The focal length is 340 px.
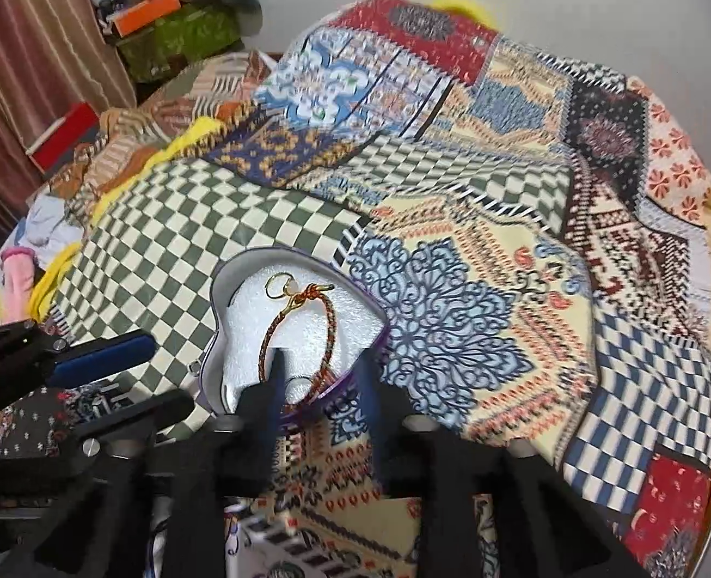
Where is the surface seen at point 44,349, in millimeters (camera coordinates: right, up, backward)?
(-135, -29, -98)

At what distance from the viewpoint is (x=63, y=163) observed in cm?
67.2

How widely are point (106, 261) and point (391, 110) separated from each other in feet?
1.140

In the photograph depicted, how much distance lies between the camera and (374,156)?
311 millimetres

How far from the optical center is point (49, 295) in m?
0.417

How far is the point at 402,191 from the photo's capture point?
263 millimetres

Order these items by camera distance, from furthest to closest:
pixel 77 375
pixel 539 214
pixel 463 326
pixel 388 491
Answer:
1. pixel 539 214
2. pixel 463 326
3. pixel 77 375
4. pixel 388 491

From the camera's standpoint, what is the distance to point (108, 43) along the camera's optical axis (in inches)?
36.69

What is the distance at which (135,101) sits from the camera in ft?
4.089

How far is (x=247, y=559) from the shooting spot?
0.365 ft

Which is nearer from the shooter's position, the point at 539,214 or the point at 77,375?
the point at 77,375

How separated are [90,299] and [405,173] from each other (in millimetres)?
294

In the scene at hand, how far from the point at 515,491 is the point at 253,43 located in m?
1.853

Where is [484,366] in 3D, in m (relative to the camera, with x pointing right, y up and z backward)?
(0.069, -0.041, -0.166)

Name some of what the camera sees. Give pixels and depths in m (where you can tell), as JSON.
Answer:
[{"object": "gold ring", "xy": [281, 284]}, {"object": "bracelet", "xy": [298, 336]}, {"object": "bedspread", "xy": [491, 255], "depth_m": 0.215}]

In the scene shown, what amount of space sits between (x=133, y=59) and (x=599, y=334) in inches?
71.43

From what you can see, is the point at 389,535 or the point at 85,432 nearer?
the point at 85,432

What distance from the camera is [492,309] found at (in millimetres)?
193
